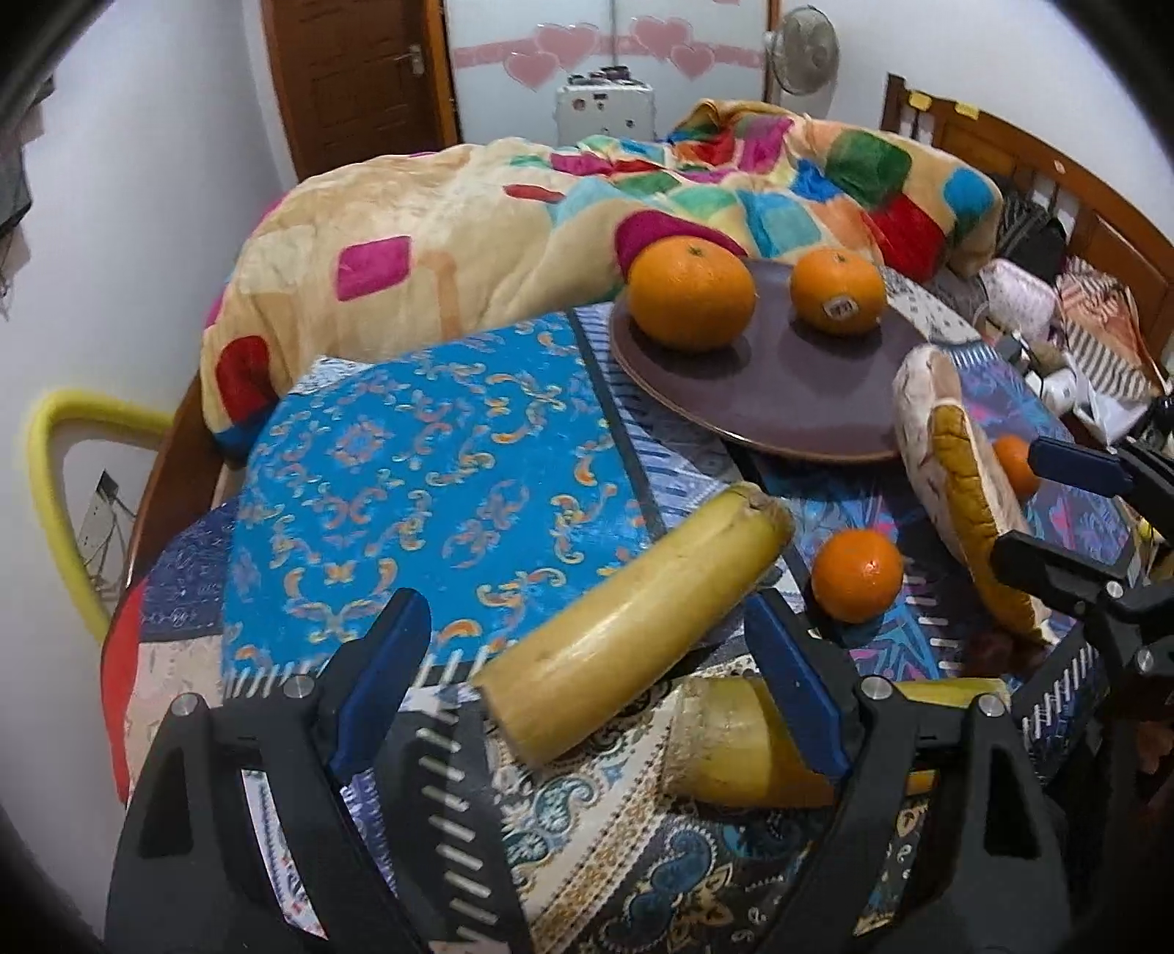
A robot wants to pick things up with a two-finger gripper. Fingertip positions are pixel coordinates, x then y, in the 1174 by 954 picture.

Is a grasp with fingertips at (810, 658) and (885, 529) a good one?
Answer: No

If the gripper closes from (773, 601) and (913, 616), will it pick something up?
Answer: No

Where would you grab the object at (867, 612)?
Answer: [[810, 536], [885, 641]]

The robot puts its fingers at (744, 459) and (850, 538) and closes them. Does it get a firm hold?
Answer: No

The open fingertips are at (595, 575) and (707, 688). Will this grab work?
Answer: Yes

